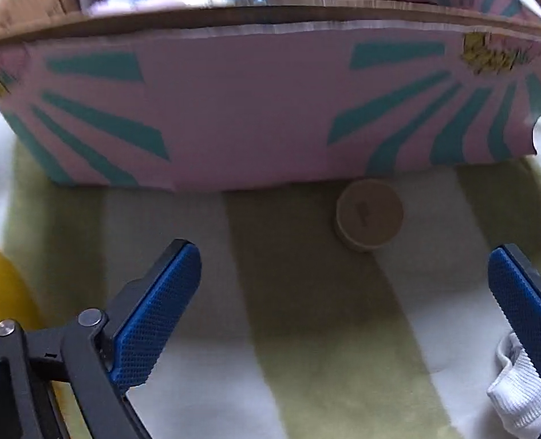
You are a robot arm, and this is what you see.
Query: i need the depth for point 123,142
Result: 14.9cm
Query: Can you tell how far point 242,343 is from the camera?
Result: 15.5cm
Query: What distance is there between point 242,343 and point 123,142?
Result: 10.3cm
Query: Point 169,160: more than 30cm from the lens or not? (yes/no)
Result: no
